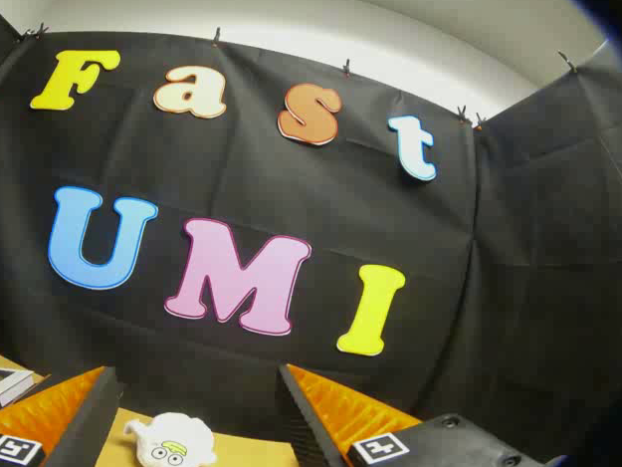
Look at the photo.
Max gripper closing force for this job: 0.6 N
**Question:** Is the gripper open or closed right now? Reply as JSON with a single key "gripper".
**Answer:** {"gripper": "open"}

**Question:** How much distance lies between point (167, 337) and the plush toy seen at (172, 444), point to point (centimetres)?
**Answer:** 40.6 cm.

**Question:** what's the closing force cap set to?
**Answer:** The closing force cap is 0.6 N.

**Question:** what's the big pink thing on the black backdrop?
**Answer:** It's a cutout of the letter M.

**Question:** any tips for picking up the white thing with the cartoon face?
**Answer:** Grip gently around its sides.

**Question:** which is deeper the plush toy seen at (172, 444) or point (245, 34)
**Answer:** Point (245, 34).

